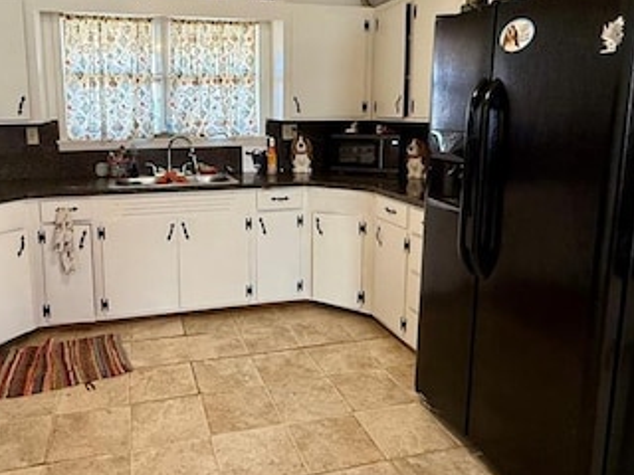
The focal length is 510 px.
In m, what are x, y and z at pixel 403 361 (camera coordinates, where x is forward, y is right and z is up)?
(2.98, 0.45, -0.66)

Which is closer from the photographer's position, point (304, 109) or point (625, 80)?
point (625, 80)

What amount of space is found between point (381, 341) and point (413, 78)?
1645 millimetres

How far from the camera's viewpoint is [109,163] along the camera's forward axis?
10.9 feet

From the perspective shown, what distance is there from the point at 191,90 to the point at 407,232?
1785mm

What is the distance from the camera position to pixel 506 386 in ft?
6.53

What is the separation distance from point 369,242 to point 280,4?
1.72m

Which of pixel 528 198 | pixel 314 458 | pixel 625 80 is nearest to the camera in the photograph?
pixel 625 80

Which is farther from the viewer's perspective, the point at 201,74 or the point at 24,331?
the point at 201,74

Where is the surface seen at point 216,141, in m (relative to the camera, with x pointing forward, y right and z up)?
(3.57, -0.75, 0.72)

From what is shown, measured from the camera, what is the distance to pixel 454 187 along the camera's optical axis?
2.11 metres

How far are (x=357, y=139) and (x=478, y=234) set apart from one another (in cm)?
179

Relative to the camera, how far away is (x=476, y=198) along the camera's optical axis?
75.2 inches

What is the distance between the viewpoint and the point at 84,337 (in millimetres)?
3033

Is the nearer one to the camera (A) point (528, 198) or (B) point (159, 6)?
(A) point (528, 198)

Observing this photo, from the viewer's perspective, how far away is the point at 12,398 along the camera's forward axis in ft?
7.89

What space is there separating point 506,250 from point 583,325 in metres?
0.35

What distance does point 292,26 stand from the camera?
11.1 feet

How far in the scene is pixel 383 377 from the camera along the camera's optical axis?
280 cm

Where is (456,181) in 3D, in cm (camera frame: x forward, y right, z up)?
(209, 54, 24)

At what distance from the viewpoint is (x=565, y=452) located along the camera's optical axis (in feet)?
5.78

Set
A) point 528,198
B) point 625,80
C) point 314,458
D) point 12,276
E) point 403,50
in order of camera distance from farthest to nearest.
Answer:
point 403,50, point 12,276, point 314,458, point 528,198, point 625,80

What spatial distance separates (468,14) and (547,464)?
1.60 m
